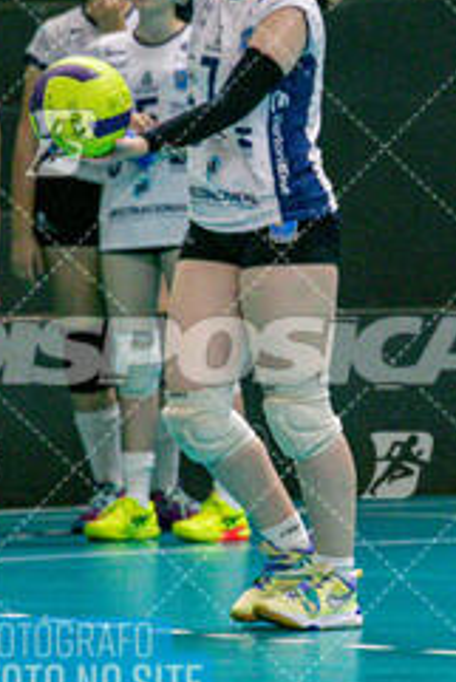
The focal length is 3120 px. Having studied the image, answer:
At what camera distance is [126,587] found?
394 inches

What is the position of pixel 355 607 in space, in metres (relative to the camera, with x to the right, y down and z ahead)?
(0.36, 0.74, 8.76)

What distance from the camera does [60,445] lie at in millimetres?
13761

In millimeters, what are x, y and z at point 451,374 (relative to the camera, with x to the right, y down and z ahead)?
(1017, 154, 14195)

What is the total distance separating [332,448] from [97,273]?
164 inches

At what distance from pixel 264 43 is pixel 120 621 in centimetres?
174

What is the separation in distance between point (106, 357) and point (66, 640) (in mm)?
4153

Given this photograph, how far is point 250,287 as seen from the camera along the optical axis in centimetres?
843

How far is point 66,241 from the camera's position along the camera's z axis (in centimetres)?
1255

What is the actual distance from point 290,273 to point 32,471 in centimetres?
548

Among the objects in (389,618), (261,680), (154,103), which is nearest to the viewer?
(261,680)

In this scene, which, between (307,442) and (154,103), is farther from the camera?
(154,103)

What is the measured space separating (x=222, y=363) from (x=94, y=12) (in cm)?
399

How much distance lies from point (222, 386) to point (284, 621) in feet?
2.20

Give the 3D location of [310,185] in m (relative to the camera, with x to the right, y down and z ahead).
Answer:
(0.22, -0.43, 8.53)

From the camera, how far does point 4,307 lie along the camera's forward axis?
1389cm

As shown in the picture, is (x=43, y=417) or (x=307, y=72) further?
(x=43, y=417)

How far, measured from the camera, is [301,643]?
835 centimetres

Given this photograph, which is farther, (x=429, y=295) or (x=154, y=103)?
(x=429, y=295)

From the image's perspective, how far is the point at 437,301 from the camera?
14.7 metres

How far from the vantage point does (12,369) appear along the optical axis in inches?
540

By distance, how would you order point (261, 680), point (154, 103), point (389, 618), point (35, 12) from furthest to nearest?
point (35, 12), point (154, 103), point (389, 618), point (261, 680)

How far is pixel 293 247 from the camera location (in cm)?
847
